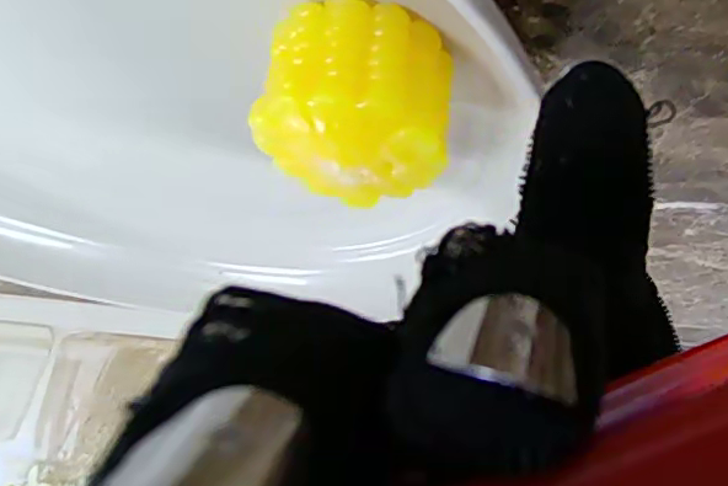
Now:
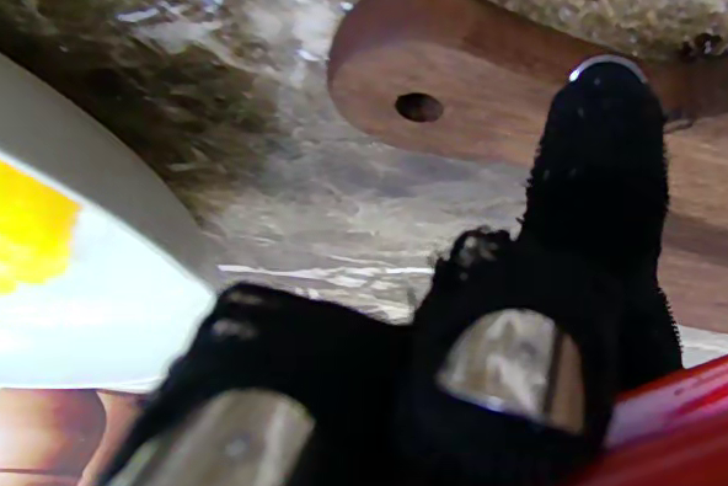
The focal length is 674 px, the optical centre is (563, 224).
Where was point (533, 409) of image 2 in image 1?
moved
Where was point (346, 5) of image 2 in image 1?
out of view
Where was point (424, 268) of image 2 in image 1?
[696, 203]
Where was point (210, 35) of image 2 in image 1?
out of view
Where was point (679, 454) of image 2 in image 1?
on the gripper
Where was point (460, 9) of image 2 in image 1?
out of view
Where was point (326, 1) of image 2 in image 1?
out of view
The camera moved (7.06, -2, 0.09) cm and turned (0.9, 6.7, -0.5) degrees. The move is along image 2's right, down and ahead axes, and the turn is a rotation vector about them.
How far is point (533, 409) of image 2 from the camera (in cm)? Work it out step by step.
Match in image 1: it moved, so can't triangulate
Estimated depth ≈ 6.1 cm
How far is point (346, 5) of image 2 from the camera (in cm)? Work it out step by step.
Match in image 1: out of view, so can't triangulate
Estimated depth ≈ 13.5 cm
